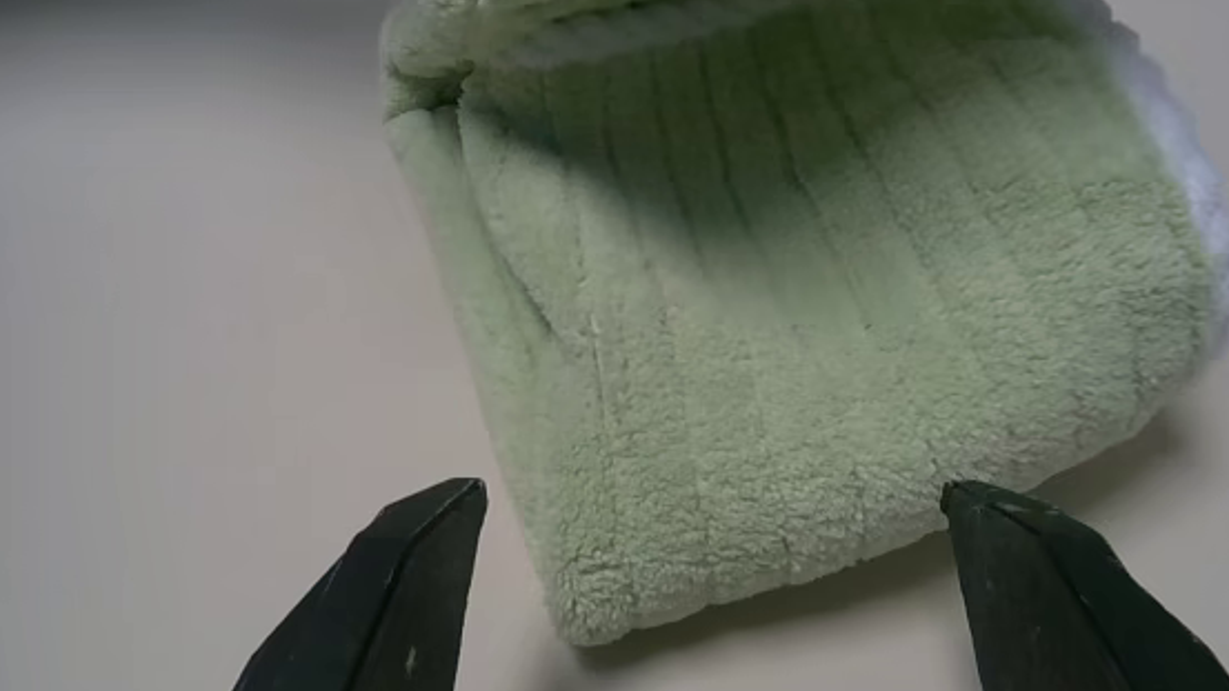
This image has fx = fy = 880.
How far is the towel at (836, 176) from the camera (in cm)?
14.7
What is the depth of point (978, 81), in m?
0.146
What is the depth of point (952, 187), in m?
0.141
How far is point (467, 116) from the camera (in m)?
0.160
